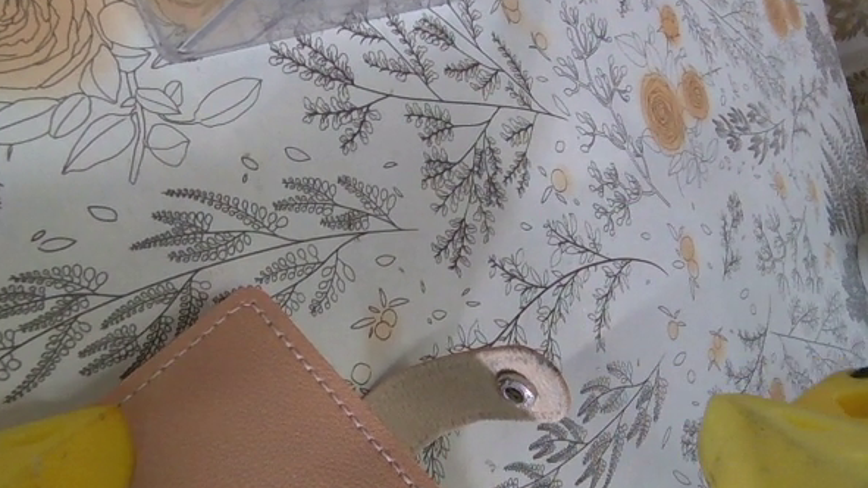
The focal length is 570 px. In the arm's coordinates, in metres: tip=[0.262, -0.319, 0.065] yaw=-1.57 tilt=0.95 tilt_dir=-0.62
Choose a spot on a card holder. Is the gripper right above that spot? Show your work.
Card holder: pixel (266, 454)
Spot straight below the gripper: (345, 422)
Error right in the picture ≈ -0.013 m
Error up in the picture ≈ -0.006 m
Picture right, in the arm's axes = (cos(yaw), sin(yaw)) = (cos(-1.57), sin(-1.57)) = (0.001, -1.000)
Picture up, in the arm's axes = (-sin(yaw), cos(yaw)) = (1.000, 0.001)
Move = error right × picture right + error up × picture up = -0.013 × (0.001, -1.000) + (-0.006) × (1.000, 0.001) = (-0.006, 0.013) m
New position = tip + move = (0.262, -0.319) + (-0.006, 0.013) = (0.256, -0.306) m
Length of the move = √((-0.006)² + 0.013²) = 0.014 m
Lined up (within 0.02 m)? 0.014 < 0.02, so yes
